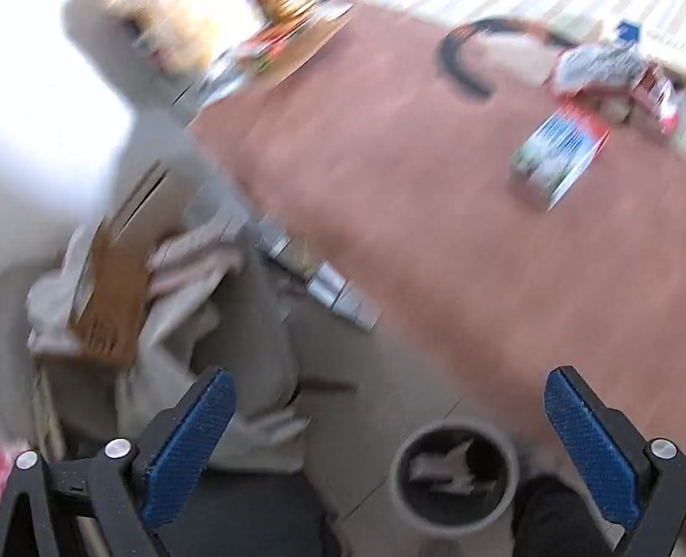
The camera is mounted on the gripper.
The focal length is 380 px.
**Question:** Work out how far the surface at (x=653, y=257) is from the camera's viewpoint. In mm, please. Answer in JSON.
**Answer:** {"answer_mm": 227}

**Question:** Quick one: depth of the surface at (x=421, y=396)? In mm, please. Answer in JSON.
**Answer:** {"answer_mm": 971}

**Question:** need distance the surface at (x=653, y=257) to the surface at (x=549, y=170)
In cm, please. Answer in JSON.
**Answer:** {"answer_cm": 11.5}

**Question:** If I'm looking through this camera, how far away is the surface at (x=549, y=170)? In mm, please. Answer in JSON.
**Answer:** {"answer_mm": 256}

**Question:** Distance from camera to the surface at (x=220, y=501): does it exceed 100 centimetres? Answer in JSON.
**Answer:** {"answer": false}

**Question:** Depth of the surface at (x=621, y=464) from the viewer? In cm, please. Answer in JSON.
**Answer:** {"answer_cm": 5.7}

